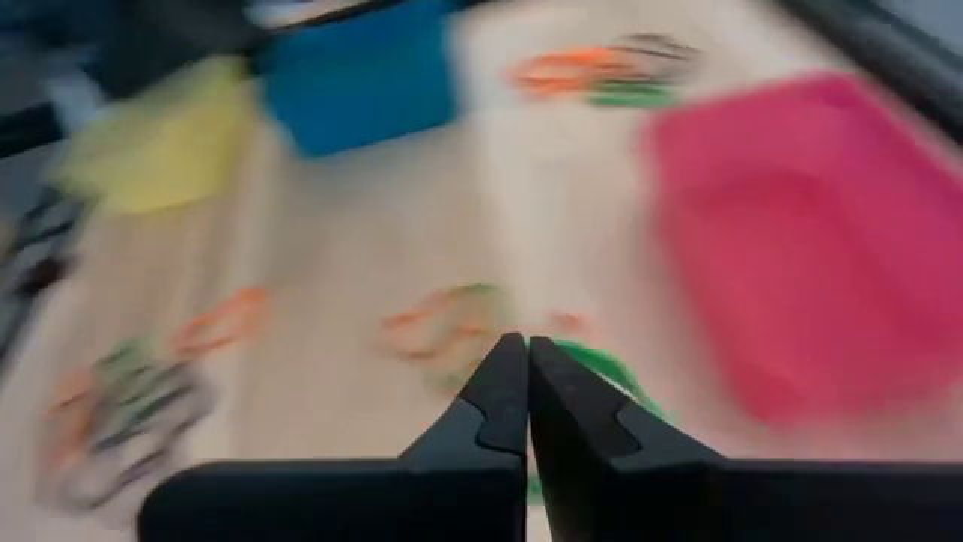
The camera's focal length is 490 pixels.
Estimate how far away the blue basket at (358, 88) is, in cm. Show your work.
Real span: about 16.0 cm
Edge pixels: (266, 99), (447, 53)
Apparent span = sqrt((447 - 266)^2 + (99 - 53)^2) = 187 px
Distance = focal length * real span / apparent span = 490 * 16.0 / 187 = 41.9 cm
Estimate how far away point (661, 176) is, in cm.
33.9
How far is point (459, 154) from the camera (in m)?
0.427
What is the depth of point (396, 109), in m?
0.434
